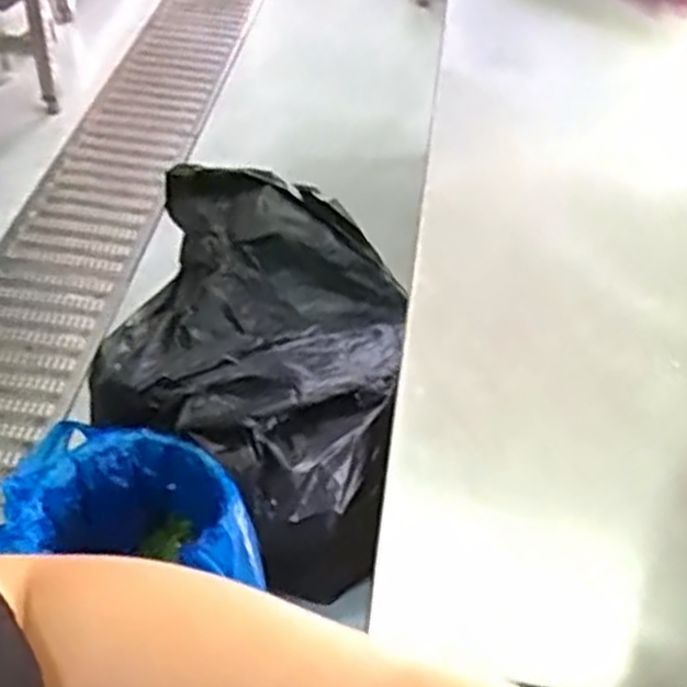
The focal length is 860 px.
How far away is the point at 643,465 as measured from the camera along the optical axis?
19.45 inches

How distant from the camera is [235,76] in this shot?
2344 mm

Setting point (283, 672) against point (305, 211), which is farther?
point (305, 211)

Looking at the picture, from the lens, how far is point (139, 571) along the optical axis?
1.003ft

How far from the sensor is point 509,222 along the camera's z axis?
682 millimetres

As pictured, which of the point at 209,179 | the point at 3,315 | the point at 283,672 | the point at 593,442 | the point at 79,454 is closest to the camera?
the point at 283,672

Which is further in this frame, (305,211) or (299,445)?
(305,211)

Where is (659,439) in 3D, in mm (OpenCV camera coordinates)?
(190, 58, 514)

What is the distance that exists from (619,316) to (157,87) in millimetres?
1871

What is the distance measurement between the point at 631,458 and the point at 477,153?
0.345 meters

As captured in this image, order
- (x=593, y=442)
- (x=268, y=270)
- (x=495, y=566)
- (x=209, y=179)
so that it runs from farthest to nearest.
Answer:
1. (x=209, y=179)
2. (x=268, y=270)
3. (x=593, y=442)
4. (x=495, y=566)

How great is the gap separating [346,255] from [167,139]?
962 millimetres

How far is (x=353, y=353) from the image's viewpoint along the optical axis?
127.3 centimetres

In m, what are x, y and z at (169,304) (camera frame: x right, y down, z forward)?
(-0.263, -0.059, 1.314)

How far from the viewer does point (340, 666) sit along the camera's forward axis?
264mm

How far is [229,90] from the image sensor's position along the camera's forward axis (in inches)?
88.94

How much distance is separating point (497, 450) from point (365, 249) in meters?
0.919

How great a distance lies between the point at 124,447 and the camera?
1.153 m

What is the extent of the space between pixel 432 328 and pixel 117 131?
1723 millimetres

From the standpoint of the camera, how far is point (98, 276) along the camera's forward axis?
1.780 metres

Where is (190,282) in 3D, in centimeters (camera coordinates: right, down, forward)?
(-24.5, -9.7, 138.7)

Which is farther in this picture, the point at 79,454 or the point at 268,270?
the point at 268,270

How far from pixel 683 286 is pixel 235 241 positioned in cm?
83.5
